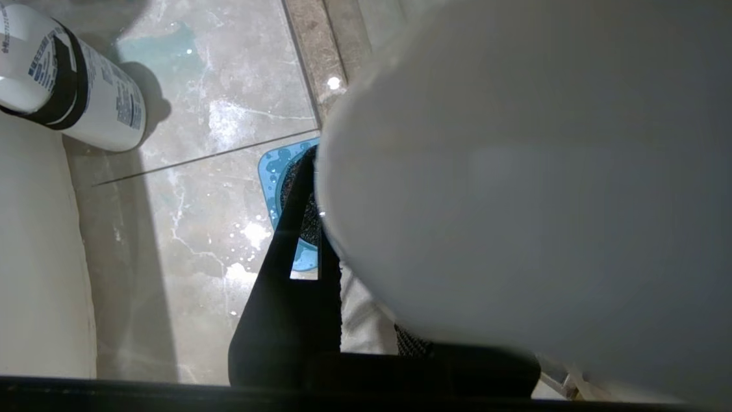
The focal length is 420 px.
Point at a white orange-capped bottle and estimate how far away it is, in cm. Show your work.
Position in the image: (60, 80)
Edge pixels: (0, 109), (47, 16)
Size in pixels = sqrt((47 - 0)**2 + (109 - 16)**2) = 104 px
Physical size ~ 8.1 cm
Depth = focal length * physical size / size in pixels = 420 * 8.1 / 104 = 32.7 cm
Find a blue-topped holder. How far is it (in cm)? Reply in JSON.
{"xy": [271, 172], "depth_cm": 33.3}
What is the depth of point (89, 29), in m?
0.522
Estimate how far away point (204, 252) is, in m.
0.498
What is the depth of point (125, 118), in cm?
45.1
